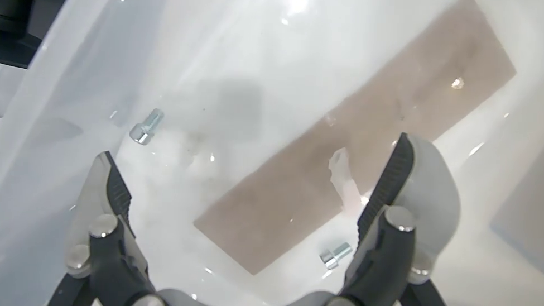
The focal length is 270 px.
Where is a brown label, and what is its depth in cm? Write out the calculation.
Pixel: (379, 122)
Opposite edges: (227, 253), (493, 32)
Apparent size = sqrt((493 - 227)^2 + (253 - 32)^2) = 346 px
Actual size ≈ 21.5 cm
Distance = focal length * actual size / apparent size = 270 * 21.5 / 346 = 16.8 cm
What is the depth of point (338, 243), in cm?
18.9
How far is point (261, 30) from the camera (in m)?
0.147
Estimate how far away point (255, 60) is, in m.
0.152
